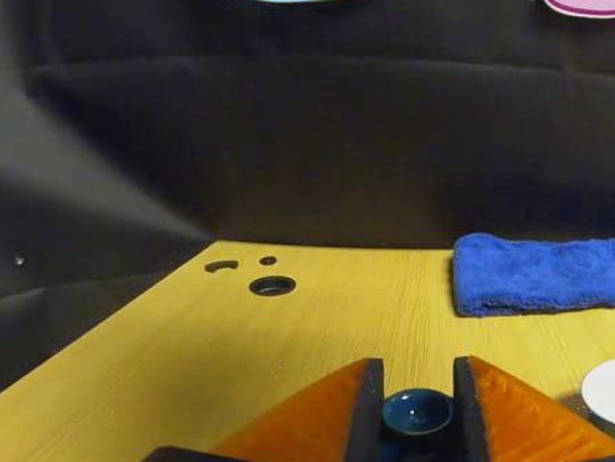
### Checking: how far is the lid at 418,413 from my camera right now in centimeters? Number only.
12.6

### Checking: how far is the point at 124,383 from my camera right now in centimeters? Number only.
31.6

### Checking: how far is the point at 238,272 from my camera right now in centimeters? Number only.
55.0

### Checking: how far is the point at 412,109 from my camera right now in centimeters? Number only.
43.5

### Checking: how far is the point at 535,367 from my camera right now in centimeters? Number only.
30.0

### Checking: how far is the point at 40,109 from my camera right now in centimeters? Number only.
51.8

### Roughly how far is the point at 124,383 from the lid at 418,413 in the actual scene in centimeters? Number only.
28.0

